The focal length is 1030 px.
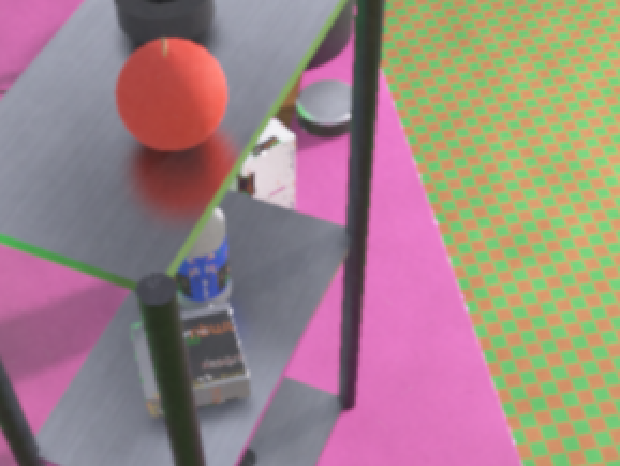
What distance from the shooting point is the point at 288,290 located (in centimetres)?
86.2

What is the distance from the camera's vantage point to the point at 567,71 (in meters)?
2.66

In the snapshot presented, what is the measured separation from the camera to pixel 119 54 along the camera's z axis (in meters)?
0.62

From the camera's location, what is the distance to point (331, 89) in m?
1.40

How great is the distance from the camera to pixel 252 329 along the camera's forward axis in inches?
32.92

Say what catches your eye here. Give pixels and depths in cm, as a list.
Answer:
- can [325, 108]: 137.5 cm

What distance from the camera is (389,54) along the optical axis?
2.71m

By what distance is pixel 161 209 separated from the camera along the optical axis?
0.54 m

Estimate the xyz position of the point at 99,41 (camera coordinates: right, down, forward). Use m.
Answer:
(-0.129, -0.117, 0.632)

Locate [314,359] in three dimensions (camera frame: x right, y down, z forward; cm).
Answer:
(0.5, 14.3, 116.3)

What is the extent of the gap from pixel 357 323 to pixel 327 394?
15.7 centimetres

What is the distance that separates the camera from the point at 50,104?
23.49 inches
